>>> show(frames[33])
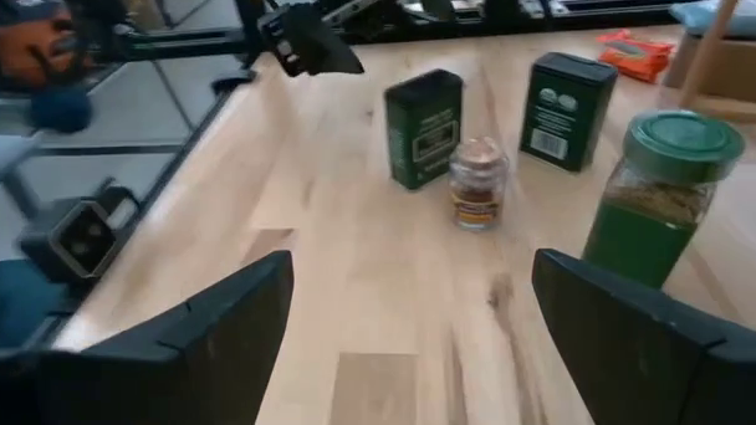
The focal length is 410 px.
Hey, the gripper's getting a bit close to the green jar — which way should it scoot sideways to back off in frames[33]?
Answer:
left
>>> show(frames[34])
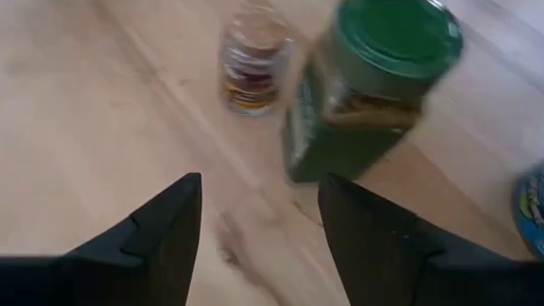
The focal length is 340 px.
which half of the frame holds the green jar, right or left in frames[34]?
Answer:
right
